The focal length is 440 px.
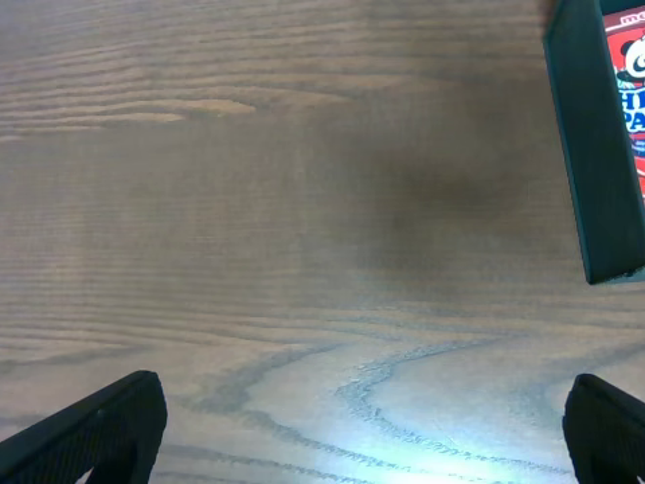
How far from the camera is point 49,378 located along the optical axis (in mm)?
348

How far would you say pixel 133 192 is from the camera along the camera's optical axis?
1.186ft

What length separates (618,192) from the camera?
0.212m

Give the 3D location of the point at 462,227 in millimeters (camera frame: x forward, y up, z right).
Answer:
(291, 10, 96)

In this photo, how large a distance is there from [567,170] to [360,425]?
0.219m

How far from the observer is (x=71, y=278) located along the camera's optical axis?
1.182 feet

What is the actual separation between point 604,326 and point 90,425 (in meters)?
0.281

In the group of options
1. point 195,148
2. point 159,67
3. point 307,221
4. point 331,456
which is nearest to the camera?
point 331,456

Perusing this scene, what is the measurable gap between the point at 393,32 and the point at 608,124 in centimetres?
18.0

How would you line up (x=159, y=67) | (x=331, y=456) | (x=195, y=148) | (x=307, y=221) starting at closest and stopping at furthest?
(x=331, y=456) → (x=307, y=221) → (x=195, y=148) → (x=159, y=67)

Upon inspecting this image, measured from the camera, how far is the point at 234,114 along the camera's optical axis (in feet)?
1.157

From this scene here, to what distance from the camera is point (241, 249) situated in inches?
12.94

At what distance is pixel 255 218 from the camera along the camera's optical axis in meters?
0.331

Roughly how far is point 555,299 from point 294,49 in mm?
270

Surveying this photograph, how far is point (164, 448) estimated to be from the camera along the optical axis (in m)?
0.314

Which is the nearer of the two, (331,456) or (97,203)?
(331,456)

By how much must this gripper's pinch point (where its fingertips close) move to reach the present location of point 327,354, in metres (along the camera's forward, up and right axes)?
(0.203, -0.042, -0.004)

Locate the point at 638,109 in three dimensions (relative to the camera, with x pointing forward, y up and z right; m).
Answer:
(0.226, 0.074, 0.176)

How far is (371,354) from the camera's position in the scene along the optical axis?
0.290 metres

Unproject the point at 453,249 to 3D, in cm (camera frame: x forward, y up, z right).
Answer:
(29.0, -0.5, 8.9)

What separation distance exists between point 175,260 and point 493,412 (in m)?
0.249

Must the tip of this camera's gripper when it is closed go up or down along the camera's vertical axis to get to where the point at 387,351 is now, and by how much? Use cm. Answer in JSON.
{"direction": "down", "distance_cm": 3.9}

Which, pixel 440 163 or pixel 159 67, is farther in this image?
pixel 159 67

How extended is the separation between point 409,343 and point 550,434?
0.101 m

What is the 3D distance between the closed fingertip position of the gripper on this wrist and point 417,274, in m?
0.206

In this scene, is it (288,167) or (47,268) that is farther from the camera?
(47,268)

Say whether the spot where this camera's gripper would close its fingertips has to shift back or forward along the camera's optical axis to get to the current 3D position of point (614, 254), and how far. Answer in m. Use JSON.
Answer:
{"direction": "forward", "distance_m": 0.129}
